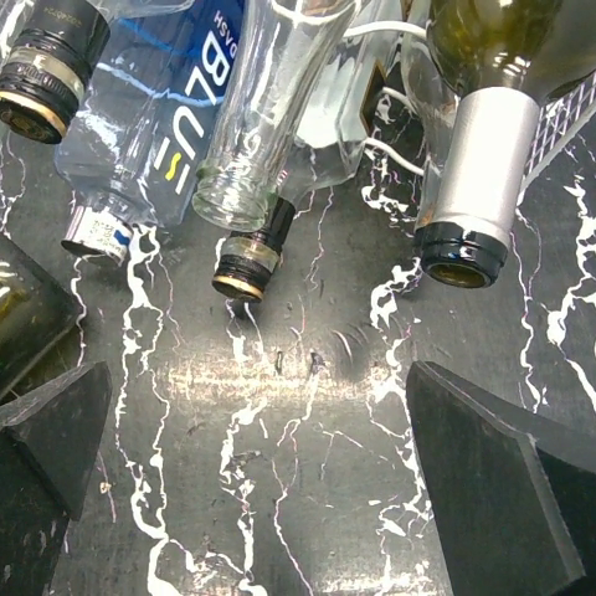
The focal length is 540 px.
Is the gap between the fingertips and the dark olive-green wine bottle seen at [517, 49] smaller than 7 cm? Answer: No
Compute the lateral displacement of the blue bottle seen at [133, 148] from the center of the fingertips. Use cm. Answer: 6.4 to the left
How far away from the viewer does the blue bottle seen at [133, 148] sit? Use cm. Just the number. Answer: 27.8
